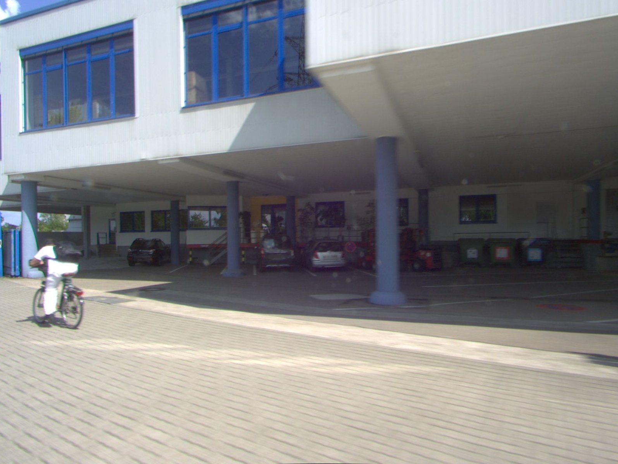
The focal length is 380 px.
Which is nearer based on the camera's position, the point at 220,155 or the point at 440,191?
the point at 220,155

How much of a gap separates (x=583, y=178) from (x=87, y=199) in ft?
98.4

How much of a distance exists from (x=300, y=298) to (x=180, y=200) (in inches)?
676

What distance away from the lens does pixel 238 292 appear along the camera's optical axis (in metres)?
12.3

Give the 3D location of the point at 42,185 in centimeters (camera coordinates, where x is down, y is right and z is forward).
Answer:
(-211, -1245, 1823)

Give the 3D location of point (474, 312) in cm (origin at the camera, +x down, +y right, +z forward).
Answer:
(170, 364, 817)

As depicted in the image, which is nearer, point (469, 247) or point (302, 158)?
point (302, 158)

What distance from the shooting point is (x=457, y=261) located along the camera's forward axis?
2018cm

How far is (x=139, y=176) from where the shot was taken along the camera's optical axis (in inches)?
693

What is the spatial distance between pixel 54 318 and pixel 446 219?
19643mm

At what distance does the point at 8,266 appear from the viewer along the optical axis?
17302mm

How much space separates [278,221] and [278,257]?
12.4 m

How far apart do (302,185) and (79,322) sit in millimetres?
14636

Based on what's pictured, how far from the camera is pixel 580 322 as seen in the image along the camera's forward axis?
693cm

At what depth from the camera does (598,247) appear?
16283mm

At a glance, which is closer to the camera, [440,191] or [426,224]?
[426,224]

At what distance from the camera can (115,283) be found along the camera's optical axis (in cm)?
1490

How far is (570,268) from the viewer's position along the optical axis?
1824 centimetres

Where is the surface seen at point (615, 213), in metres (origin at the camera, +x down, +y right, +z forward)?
(-0.94, 16.07, 19.30)

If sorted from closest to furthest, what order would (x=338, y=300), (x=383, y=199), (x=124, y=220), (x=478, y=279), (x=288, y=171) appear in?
(x=383, y=199)
(x=338, y=300)
(x=478, y=279)
(x=288, y=171)
(x=124, y=220)

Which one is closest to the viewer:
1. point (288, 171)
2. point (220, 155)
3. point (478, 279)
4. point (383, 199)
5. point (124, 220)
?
point (383, 199)

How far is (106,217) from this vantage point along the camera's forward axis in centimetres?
3173

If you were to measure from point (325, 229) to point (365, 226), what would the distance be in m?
2.95
